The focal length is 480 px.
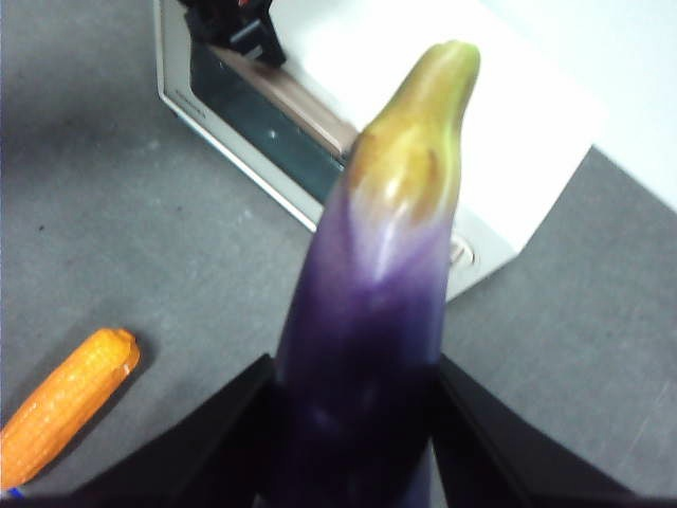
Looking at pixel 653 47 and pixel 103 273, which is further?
pixel 653 47

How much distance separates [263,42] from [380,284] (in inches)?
11.78

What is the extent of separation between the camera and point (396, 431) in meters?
0.087

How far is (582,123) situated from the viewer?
0.416 meters

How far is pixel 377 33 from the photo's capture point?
37.2cm

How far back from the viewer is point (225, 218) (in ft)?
1.636

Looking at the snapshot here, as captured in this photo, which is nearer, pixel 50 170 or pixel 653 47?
pixel 50 170

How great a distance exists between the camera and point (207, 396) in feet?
1.385

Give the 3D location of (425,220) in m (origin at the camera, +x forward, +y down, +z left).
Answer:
(0.093, -0.006, -0.015)

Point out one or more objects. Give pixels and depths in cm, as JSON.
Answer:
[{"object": "eggplant", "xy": [376, 319], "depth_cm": 8.7}, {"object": "bench", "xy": [117, 243], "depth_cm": 45.4}]

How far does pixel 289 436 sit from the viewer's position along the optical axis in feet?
0.290

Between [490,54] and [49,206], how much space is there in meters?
0.424

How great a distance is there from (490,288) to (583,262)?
156 millimetres

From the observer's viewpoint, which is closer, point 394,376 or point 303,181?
point 394,376

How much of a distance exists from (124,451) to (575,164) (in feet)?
1.424

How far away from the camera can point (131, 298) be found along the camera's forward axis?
43.7 centimetres

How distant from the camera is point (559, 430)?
51.8cm

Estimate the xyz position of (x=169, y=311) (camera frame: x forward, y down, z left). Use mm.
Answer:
(442, 55, 164)
